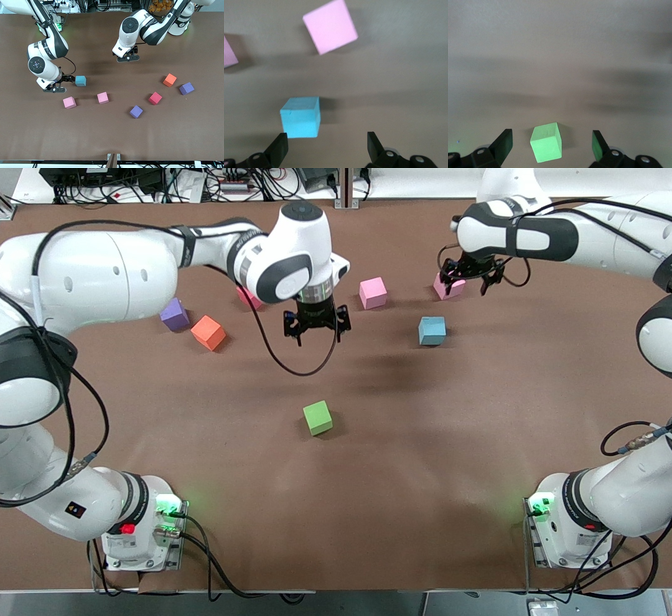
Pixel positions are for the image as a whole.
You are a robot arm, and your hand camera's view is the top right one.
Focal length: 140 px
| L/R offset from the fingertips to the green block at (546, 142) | left by 2.1 centimetres |
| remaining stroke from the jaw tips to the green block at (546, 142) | 12.8 centimetres |
